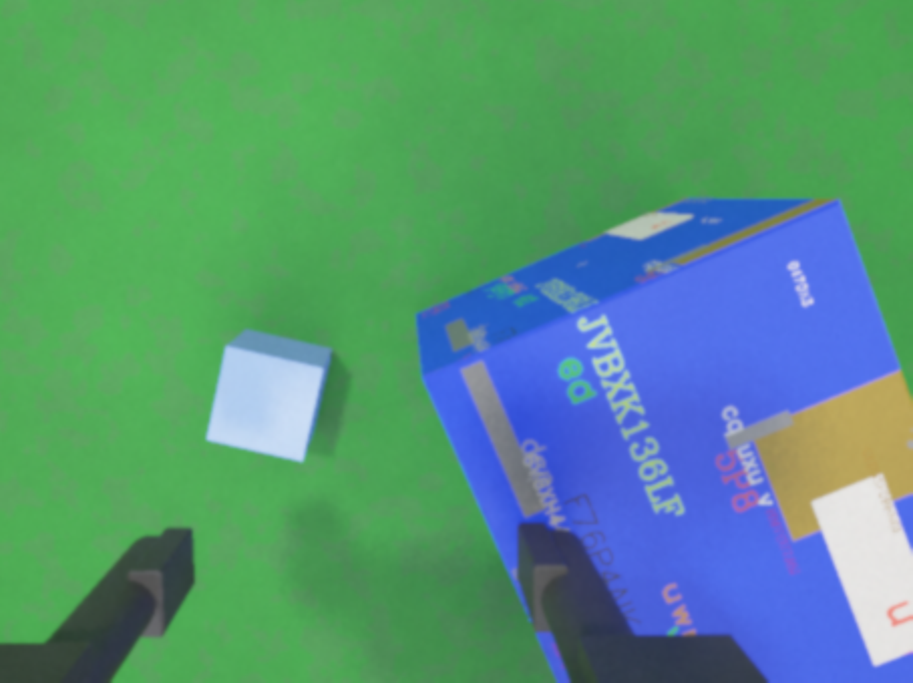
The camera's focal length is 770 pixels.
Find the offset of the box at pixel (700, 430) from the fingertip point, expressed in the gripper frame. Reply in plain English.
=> The arm brings its fingertips to the box at pixel (700, 430) by translating the gripper 7.5 centimeters right, 2.7 centimeters up and 0.2 centimeters forward.
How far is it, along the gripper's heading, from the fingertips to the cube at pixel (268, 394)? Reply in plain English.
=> Along where the gripper points, the separation between its tips and the cube at pixel (268, 394) is 6.3 centimeters.
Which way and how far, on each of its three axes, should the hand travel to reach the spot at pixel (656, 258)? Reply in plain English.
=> The displacement from the fingertips to the spot at pixel (656, 258) in the end-effector frame is 7.0 centimeters right, 6.4 centimeters up and 1.9 centimeters forward.
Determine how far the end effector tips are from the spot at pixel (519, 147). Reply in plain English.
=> Right now, the spot at pixel (519, 147) is 14.1 centimeters from the gripper tips.
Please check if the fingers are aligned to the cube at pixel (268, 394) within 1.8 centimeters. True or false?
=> false
